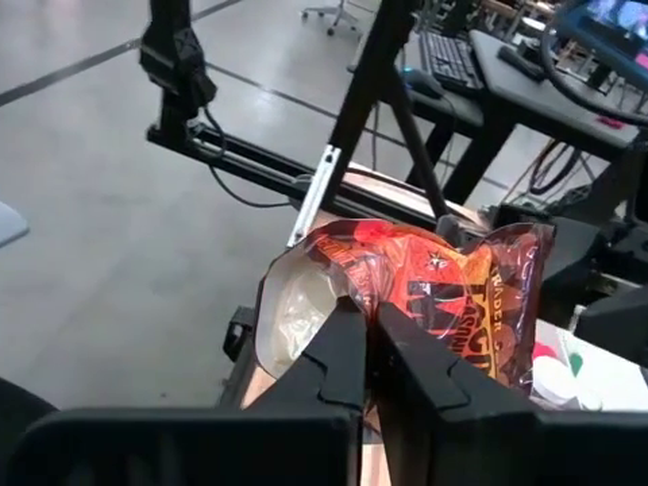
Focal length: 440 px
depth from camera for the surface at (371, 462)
40.4 centimeters
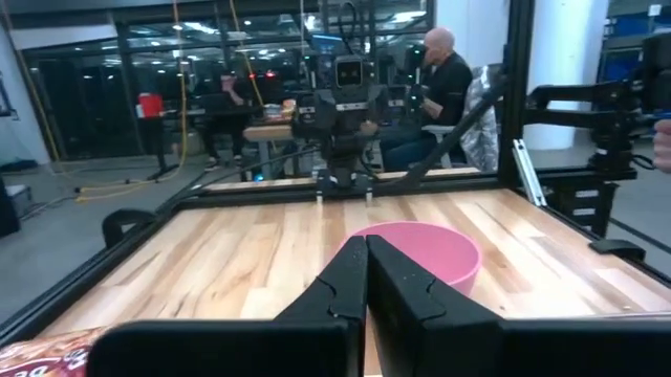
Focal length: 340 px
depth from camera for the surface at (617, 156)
74.4 centimeters
